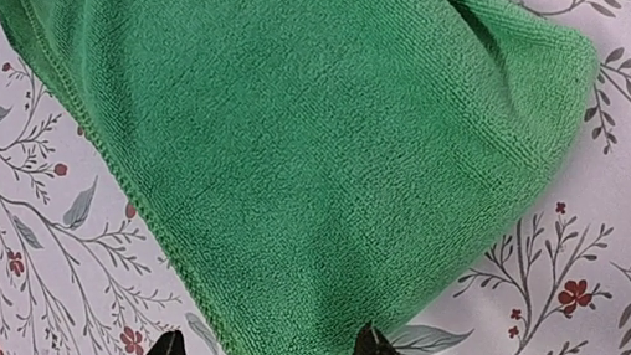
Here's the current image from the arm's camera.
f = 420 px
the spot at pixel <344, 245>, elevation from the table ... 2.1 centimetres.
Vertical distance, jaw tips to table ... 5.6 centimetres.
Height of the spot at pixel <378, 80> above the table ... 1.8 centimetres.
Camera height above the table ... 14.9 centimetres.
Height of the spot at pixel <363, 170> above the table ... 1.9 centimetres.
